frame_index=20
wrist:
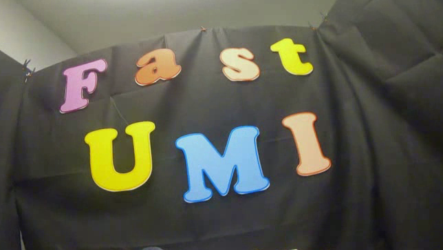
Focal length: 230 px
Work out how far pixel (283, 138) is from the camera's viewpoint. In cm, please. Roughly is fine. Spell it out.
ninety-six centimetres
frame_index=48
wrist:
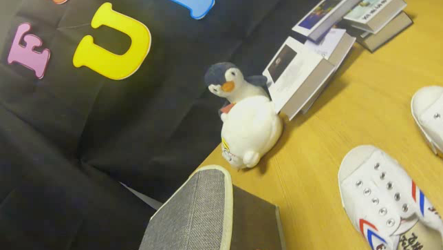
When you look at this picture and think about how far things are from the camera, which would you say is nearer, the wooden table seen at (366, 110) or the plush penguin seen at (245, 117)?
the wooden table
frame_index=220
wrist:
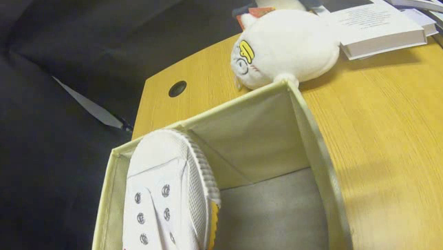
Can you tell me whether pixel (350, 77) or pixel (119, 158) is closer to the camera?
pixel (119, 158)
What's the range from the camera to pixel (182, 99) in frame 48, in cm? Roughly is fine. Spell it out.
eighty-eight centimetres
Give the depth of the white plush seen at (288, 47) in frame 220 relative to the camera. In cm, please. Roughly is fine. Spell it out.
thirty-two centimetres
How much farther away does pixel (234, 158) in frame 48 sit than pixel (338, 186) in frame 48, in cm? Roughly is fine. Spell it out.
twenty-four centimetres
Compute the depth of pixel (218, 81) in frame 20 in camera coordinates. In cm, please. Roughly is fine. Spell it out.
one hundred six centimetres
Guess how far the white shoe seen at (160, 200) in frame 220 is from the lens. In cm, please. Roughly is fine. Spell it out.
fourteen centimetres
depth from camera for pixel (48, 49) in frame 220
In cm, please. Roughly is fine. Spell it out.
sixty centimetres
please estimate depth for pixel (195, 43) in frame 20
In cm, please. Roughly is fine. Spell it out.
one hundred sixteen centimetres
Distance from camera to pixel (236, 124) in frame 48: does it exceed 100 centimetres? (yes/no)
no
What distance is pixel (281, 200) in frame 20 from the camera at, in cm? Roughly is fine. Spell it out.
eighty-six centimetres
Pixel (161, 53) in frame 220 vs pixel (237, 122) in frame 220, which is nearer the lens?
pixel (237, 122) in frame 220
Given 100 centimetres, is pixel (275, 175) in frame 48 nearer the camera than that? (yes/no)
yes
